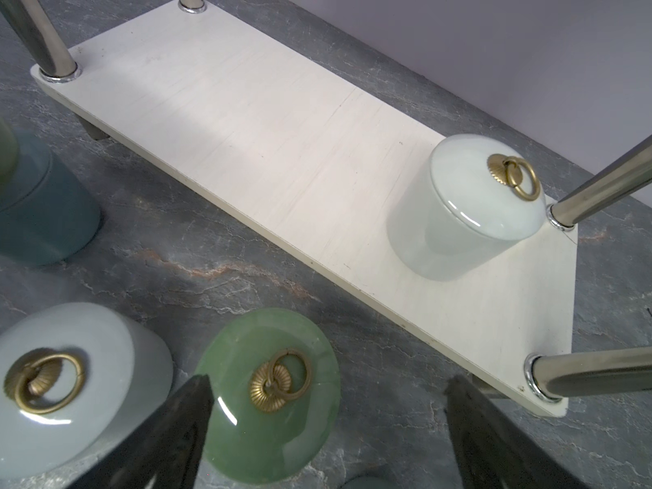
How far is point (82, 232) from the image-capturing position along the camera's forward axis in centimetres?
23.6

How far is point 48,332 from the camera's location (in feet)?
0.459

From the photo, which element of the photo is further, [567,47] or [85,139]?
[567,47]

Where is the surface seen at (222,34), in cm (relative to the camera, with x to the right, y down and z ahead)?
(-11.6, -22.0, 30.1)

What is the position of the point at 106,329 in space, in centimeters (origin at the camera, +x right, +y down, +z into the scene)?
(-11.9, 4.3, 14.9)

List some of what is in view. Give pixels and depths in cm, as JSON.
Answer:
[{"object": "white canister", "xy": [59, 380], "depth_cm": 13.3}, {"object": "teal cylinder", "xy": [41, 220], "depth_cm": 19.9}]

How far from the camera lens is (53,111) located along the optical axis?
0.295 m

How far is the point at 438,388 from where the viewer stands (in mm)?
250

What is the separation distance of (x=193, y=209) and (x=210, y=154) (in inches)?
2.77

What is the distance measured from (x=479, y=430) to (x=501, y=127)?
490 millimetres

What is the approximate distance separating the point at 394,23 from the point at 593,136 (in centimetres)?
33.8

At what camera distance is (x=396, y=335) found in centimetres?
26.3

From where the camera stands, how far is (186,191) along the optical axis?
0.932ft

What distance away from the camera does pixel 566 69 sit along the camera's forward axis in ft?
1.197

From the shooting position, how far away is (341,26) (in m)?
0.467

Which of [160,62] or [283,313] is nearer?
[283,313]

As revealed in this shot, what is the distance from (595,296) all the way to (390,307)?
0.300 metres

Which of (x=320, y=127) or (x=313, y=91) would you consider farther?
(x=313, y=91)
